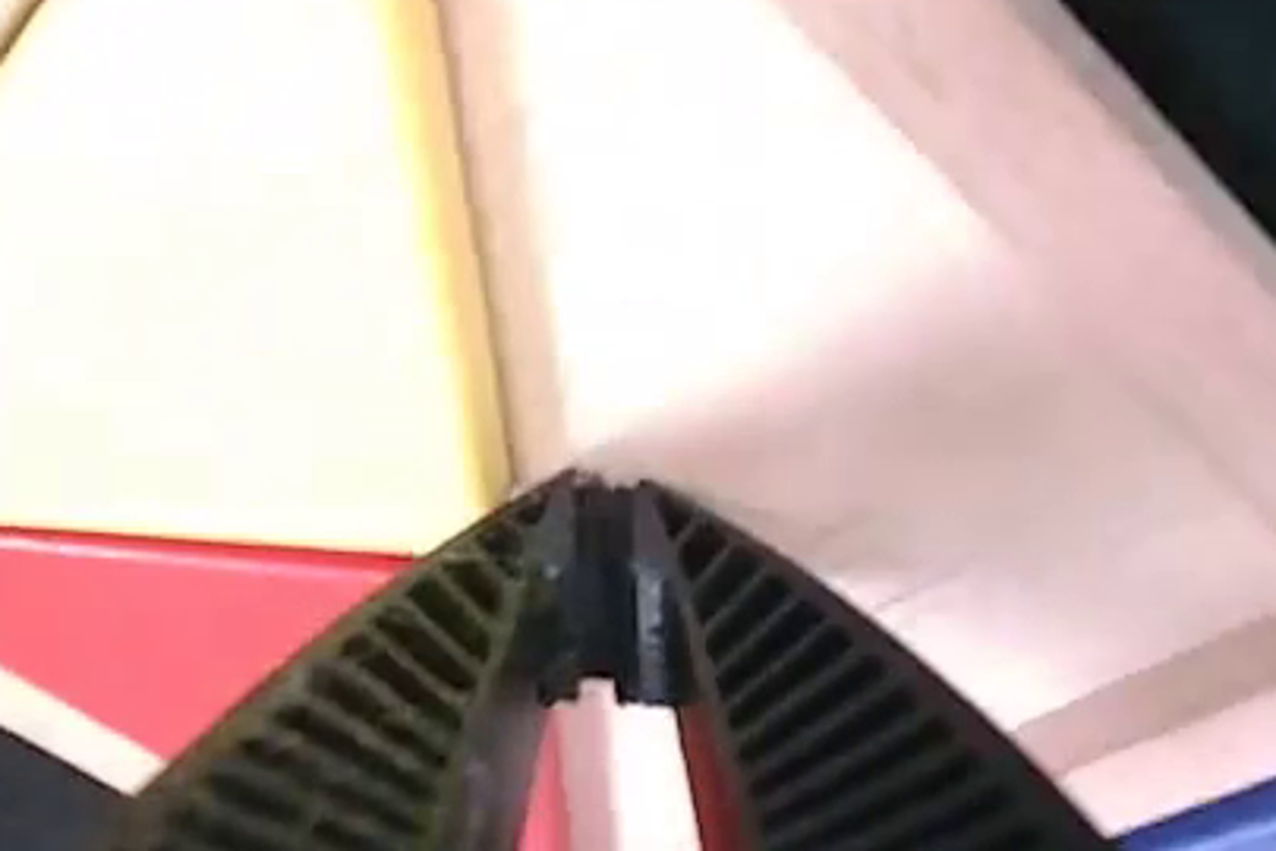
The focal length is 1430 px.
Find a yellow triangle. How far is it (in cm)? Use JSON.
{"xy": [171, 301], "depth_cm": 11.4}
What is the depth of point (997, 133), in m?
0.093
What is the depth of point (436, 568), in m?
0.114
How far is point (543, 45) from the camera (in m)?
0.098
